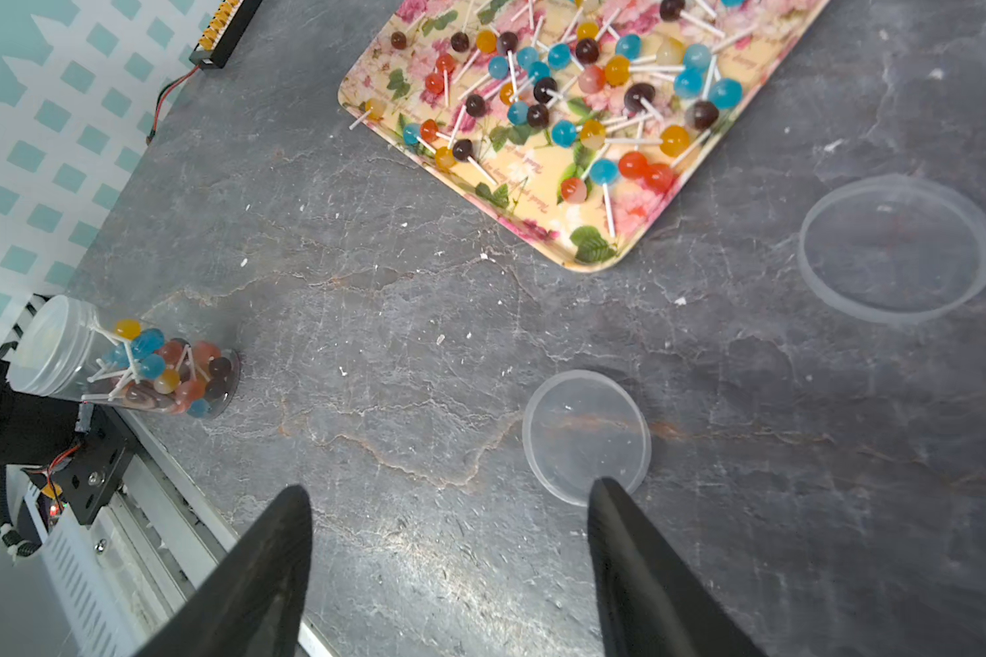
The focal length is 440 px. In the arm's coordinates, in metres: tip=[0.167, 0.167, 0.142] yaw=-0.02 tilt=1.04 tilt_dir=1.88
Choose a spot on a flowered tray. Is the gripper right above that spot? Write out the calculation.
Flowered tray: pixel (522, 157)
Where the gripper would land: (589, 523)
Gap right in the image ≈ -0.012 m
Gap up in the image ≈ 0.192 m
Image right, in the arm's axes = (cos(yaw), sin(yaw)) = (cos(-0.02), sin(-0.02)) = (1.000, -0.020)
Image up, in the arm's axes = (-sin(yaw), cos(yaw)) = (0.020, 1.000)
Move = gap right × image right + gap up × image up = -0.012 × (1.000, -0.020) + 0.192 × (0.020, 1.000) = (-0.008, 0.192) m
Goal = tip + move = (0.167, 0.167) + (-0.008, 0.192) = (0.159, 0.359) m
Length of the move = √((-0.008)² + 0.192²) = 0.192 m
Lined up (within 0.02 m)? 0.192 ≥ 0.02, so no
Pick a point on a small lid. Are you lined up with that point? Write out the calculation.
Small lid: pixel (584, 421)
Where the gripper would land: (589, 523)
Gap right in the image ≈ 0.004 m
Gap up in the image ≈ 0.040 m
Image right, in the arm's axes = (cos(yaw), sin(yaw)) = (cos(-0.02), sin(-0.02)) = (1.000, -0.020)
Image up, in the arm's axes = (-sin(yaw), cos(yaw)) = (0.020, 1.000)
Move = gap right × image right + gap up × image up = 0.004 × (1.000, -0.020) + 0.040 × (0.020, 1.000) = (0.005, 0.040) m
Goal = tip + move = (0.167, 0.167) + (0.005, 0.040) = (0.172, 0.207) m
Length of the move = √(0.005² + 0.040²) = 0.040 m
Lined up (within 0.02 m)? 0.040 ≥ 0.02, so no
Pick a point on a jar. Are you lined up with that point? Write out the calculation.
Jar: pixel (96, 355)
Where the gripper would land: (589, 523)
Gap right in the image ≈ -0.263 m
Gap up in the image ≈ 0.082 m
Image right, in the arm's axes = (cos(yaw), sin(yaw)) = (cos(-0.02), sin(-0.02)) = (1.000, -0.020)
Image up, in the arm's axes = (-sin(yaw), cos(yaw)) = (0.020, 1.000)
Move = gap right × image right + gap up × image up = -0.263 × (1.000, -0.020) + 0.082 × (0.020, 1.000) = (-0.261, 0.087) m
Goal = tip + move = (0.167, 0.167) + (-0.261, 0.087) = (-0.094, 0.254) m
Length of the move = √((-0.261)² + 0.087²) = 0.275 m
Lined up (within 0.02 m)? 0.275 ≥ 0.02, so no
